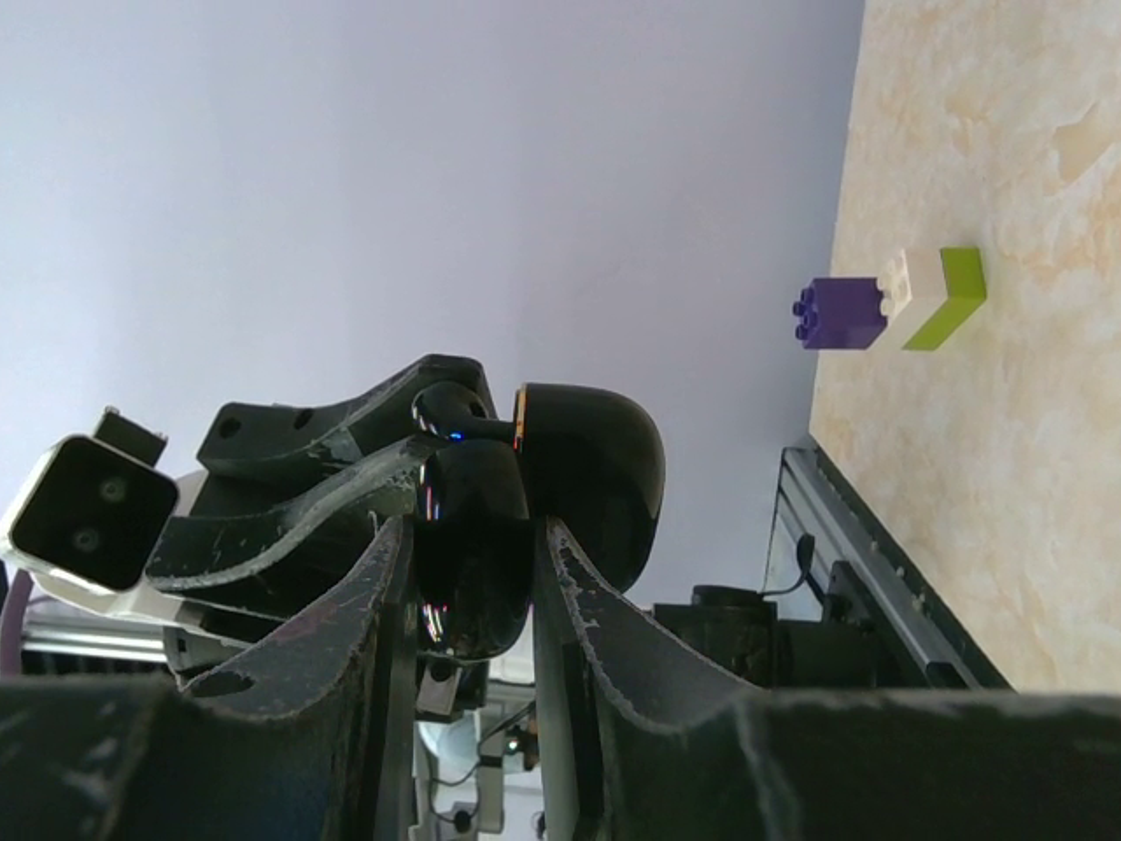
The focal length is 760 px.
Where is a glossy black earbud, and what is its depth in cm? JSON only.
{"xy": [473, 535], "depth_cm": 13.0}
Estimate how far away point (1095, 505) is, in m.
0.303
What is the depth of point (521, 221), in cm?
73.4
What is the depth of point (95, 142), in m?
0.753
